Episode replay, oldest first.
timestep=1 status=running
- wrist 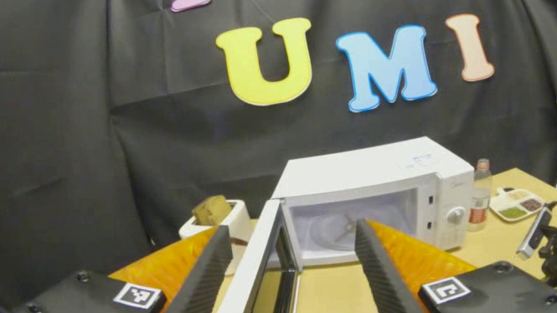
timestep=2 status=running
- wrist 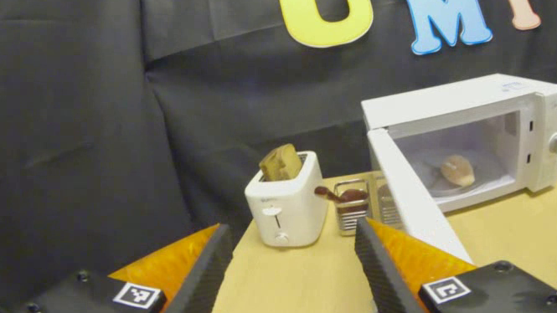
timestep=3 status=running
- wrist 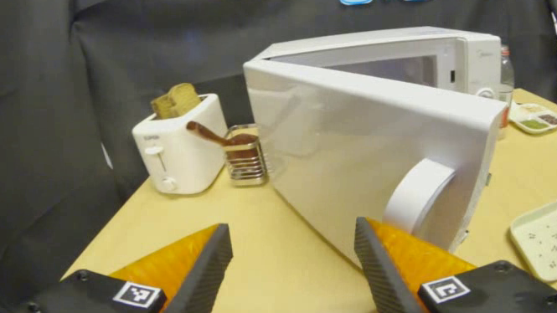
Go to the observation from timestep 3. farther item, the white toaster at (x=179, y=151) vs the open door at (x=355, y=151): The white toaster.
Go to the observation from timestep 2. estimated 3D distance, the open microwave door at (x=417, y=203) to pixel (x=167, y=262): 20cm.
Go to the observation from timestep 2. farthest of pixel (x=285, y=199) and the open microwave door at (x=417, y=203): Pixel (x=285, y=199).
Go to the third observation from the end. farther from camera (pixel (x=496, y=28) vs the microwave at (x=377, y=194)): Pixel (x=496, y=28).
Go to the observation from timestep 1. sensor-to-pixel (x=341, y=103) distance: 92cm.
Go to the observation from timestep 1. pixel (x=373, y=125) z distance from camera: 94cm.
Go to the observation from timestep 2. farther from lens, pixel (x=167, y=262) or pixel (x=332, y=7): Pixel (x=332, y=7).
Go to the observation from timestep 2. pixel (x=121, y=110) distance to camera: 71cm.
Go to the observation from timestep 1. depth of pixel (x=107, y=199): 85cm.
